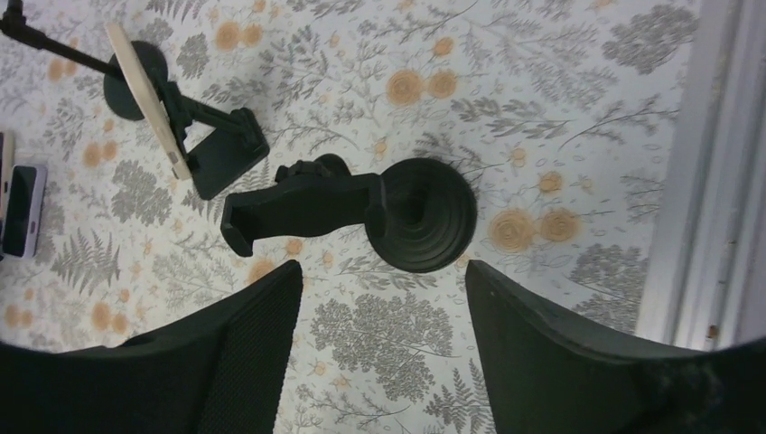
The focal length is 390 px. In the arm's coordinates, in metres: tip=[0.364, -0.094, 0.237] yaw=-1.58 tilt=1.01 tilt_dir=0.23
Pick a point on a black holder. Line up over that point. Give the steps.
Black holder: at (413, 202)
Spot straight below the gripper: (476, 261)
Gap right in the picture ≈ -0.058 m
Gap up in the picture ≈ 0.057 m
Picture right, in the arm's axes = (cos(yaw), sin(yaw)) = (cos(-1.58), sin(-1.58)) = (-0.009, -1.000)
Picture up, in the arm's axes = (-sin(yaw), cos(yaw)) = (1.000, -0.009)
Move = gap right × picture right + gap up × picture up = -0.058 × (-0.009, -1.000) + 0.057 × (1.000, -0.009) = (0.058, 0.057) m
New position = tip + move = (0.364, -0.094) + (0.058, 0.057) = (0.422, -0.037) m
Distance to move = √(0.058² + 0.057²) = 0.081 m
Lined up already (within 0.02 m)? 0.081 ≥ 0.02, so no
